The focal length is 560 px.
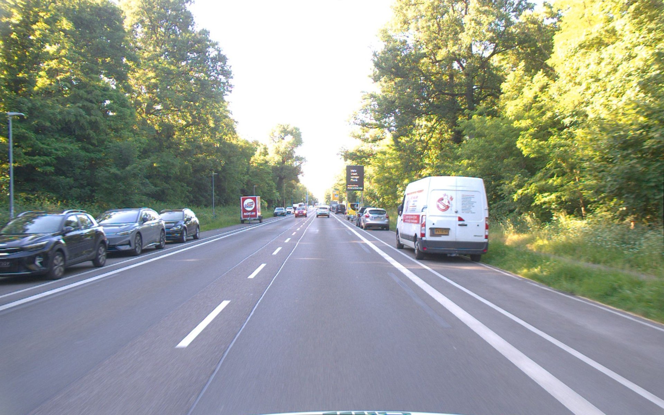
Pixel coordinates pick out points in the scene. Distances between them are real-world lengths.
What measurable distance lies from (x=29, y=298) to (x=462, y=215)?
11191mm

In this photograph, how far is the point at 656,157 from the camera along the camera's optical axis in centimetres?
1723

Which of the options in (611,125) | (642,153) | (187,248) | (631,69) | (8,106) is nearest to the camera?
(642,153)

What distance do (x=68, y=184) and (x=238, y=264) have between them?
23.1 metres

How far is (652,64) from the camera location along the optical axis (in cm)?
1737

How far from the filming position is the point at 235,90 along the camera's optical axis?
184 ft

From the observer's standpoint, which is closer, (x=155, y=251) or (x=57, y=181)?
(x=155, y=251)

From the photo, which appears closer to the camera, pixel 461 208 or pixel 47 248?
pixel 47 248

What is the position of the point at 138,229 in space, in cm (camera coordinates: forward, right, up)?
(1863, -662, -81)

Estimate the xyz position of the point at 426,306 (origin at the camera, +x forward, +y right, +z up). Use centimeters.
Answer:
(877, 140, -153)

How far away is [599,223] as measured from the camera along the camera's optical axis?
20864 mm

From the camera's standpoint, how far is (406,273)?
13.3 m

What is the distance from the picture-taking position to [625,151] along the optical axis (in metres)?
17.0

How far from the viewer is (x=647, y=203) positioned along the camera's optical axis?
17.3 metres

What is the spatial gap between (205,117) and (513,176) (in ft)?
112

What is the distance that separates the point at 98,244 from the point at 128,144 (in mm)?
23145

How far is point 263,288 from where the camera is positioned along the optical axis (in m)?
10.5

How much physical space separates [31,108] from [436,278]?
91.4 feet

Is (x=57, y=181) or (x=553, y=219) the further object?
(x=57, y=181)

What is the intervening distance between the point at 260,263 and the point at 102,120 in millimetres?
28335

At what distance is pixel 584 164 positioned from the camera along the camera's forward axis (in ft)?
65.5

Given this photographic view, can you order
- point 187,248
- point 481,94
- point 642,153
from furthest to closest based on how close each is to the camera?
point 481,94
point 187,248
point 642,153

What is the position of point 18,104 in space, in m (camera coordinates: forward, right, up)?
(31.34, -17.90, 5.30)
